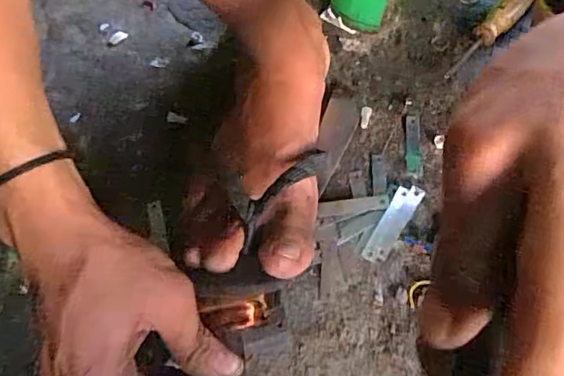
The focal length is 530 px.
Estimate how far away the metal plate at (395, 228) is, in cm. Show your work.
Edge pixels: (415, 186), (369, 261)
True size ≈ 6.6 cm
Size in the image = √((415 - 369)² + (261 - 186)²) = 88 px
Depth = focal length × true size / size in the image = 530 × 6.6 / 88 = 39.8 cm
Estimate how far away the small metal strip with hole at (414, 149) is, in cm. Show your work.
Edge pixels: (413, 113), (413, 177)
True size ≈ 5.3 cm
Size in the image = 177 - 113 = 64 px
Depth = focal length × true size / size in the image = 530 × 5.3 / 64 = 43.9 cm
